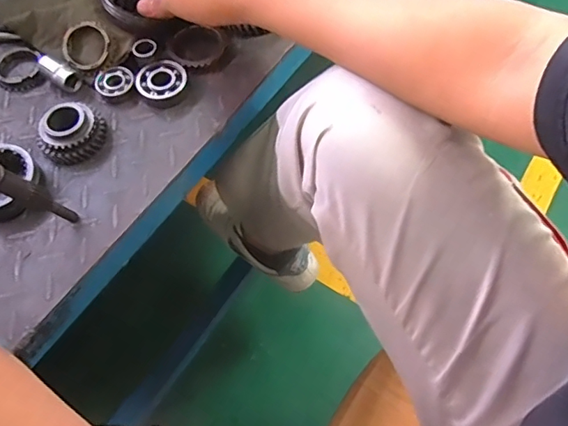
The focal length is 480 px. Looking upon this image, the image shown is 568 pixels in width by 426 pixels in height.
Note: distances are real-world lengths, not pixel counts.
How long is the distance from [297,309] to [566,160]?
73.8 centimetres

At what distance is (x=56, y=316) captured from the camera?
0.396 meters

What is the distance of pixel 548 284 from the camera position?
15.67 inches

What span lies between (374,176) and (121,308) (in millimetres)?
678

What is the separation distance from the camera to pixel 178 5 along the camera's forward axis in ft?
1.479

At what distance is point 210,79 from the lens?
0.503 m

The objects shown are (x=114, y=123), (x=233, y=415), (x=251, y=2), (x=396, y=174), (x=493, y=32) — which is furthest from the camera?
(x=233, y=415)

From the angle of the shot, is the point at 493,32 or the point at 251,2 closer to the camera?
the point at 493,32

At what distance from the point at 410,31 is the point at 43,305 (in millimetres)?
360

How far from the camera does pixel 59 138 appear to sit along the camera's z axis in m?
0.447

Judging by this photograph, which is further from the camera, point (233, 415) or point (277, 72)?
point (233, 415)

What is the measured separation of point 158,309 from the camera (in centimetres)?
93.9

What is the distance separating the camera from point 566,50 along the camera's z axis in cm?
29.2

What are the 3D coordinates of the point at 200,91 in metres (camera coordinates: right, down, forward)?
(-0.087, -0.125, 0.494)

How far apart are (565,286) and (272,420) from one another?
69.2 cm

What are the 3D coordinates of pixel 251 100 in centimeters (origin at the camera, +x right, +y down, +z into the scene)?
(-3.4, -11.8, 50.0)

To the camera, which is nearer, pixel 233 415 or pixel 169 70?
pixel 169 70

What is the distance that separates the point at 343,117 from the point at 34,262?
0.290 m

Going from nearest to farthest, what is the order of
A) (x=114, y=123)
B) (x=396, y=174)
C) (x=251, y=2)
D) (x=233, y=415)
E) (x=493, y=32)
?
(x=493, y=32) → (x=396, y=174) → (x=251, y=2) → (x=114, y=123) → (x=233, y=415)

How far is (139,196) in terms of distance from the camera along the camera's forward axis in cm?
43.5

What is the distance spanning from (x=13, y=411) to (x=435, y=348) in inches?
13.40

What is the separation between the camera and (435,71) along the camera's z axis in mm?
349

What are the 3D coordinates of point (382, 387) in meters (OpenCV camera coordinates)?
(0.125, 0.222, 0.609)
